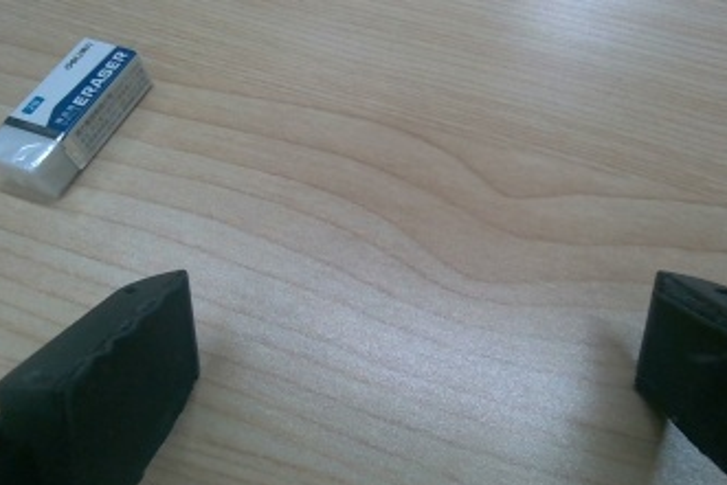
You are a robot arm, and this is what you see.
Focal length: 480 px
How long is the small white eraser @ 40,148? It measures roughly 44 mm.
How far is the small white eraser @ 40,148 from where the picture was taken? It's roughly 111 mm from the lens.
